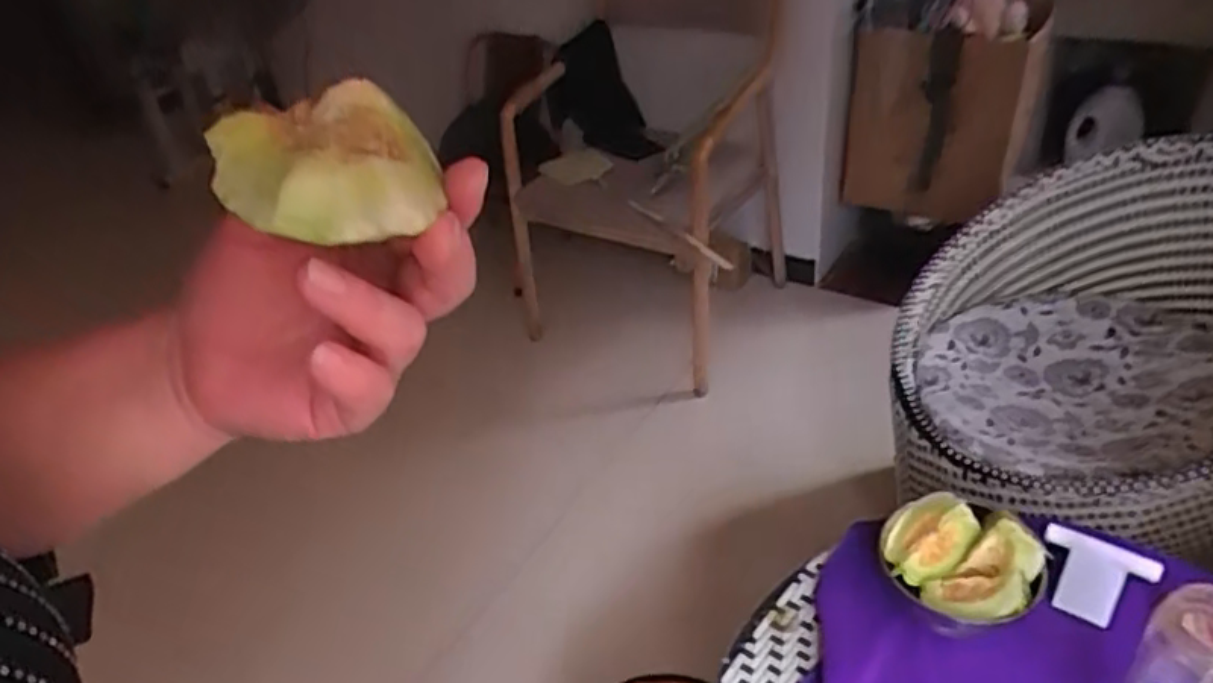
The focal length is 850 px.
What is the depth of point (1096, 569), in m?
0.808
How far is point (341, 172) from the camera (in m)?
0.242
